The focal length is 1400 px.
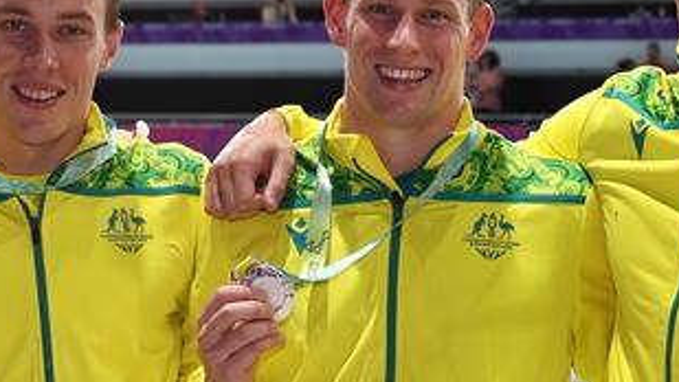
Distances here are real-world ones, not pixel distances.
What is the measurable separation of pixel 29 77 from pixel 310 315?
1.99 ft

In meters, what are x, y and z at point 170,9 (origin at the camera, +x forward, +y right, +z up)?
(17.64, -2.14, 2.29)

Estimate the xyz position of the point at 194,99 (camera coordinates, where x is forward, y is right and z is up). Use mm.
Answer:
(15843, -1649, 1037)

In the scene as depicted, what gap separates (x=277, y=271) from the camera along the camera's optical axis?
2.12 meters

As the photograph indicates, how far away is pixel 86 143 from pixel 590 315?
0.92 metres

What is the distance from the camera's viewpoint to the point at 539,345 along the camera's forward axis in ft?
7.47

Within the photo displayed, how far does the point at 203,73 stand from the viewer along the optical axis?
15952mm

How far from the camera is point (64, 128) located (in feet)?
7.68

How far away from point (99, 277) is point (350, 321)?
417mm

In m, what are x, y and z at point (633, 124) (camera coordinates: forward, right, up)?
(2.46, 0.51, 0.12)

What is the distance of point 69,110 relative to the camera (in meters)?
2.33

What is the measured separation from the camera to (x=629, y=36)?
14534 mm

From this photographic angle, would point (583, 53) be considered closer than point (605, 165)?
No

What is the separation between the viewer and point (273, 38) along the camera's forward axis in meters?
15.6

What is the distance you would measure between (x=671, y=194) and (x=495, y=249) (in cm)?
31

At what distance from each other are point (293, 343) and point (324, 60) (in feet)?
43.3

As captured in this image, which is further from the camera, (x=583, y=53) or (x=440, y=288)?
(x=583, y=53)

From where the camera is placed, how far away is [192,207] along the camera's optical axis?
238 cm

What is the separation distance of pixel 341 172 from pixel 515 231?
0.30 m

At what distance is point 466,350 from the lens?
2254 millimetres

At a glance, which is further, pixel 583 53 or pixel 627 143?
pixel 583 53
